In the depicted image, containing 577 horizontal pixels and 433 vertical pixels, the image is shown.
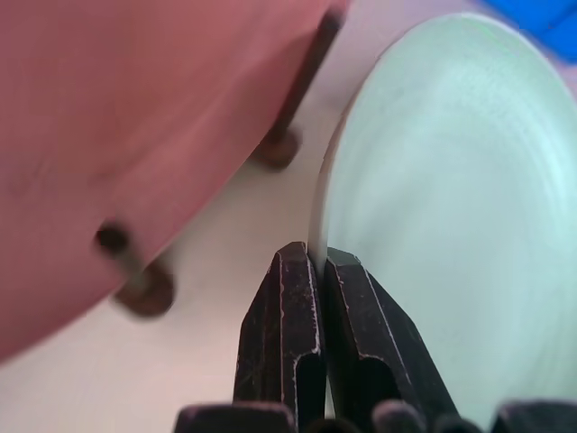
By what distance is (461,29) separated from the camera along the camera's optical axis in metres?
0.132

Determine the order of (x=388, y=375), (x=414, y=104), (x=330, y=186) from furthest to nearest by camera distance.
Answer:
(x=414, y=104) → (x=330, y=186) → (x=388, y=375)

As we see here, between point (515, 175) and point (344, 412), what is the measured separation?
0.151 meters

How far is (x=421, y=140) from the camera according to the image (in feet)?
0.440

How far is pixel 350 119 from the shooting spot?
9.6 centimetres

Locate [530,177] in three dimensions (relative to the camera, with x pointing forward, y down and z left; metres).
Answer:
(0.170, -0.020, -0.120)

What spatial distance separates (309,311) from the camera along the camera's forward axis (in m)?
0.067

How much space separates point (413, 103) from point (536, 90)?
0.079m

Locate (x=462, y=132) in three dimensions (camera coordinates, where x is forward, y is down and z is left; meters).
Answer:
(0.148, -0.036, -0.076)

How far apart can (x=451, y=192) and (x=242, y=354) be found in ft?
0.376

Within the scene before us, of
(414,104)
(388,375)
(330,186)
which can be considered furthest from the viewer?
(414,104)

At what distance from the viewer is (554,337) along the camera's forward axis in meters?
0.166

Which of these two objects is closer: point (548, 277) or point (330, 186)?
point (330, 186)

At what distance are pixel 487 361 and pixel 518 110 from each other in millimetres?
113

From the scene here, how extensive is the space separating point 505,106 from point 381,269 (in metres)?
0.101

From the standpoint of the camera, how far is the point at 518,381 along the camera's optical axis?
0.156 meters

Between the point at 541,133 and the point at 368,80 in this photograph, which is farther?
the point at 541,133

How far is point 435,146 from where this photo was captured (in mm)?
139

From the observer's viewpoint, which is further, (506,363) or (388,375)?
(506,363)

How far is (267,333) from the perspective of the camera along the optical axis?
0.210 ft

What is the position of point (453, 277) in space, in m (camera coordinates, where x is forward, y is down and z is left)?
(0.140, 0.024, -0.068)

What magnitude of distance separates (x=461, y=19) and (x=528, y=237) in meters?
0.104

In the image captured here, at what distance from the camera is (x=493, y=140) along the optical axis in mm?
157
